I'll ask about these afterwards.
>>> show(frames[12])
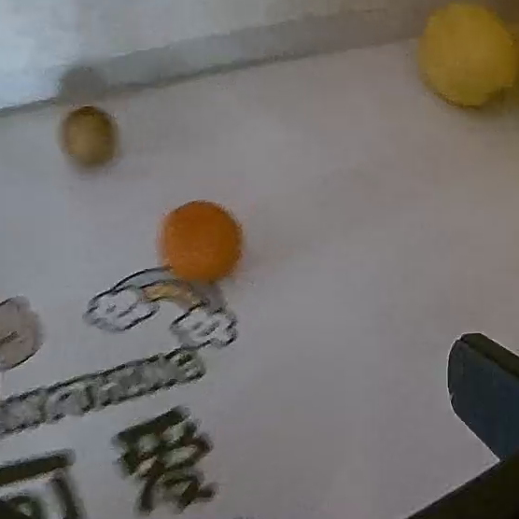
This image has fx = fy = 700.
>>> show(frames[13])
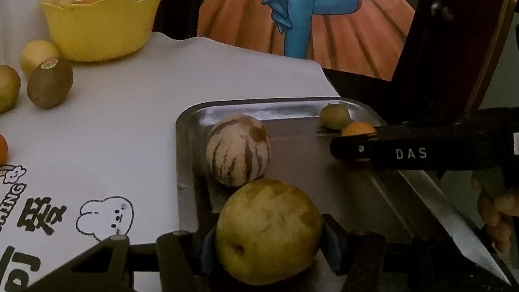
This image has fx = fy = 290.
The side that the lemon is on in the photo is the left.
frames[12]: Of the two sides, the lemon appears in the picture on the right.
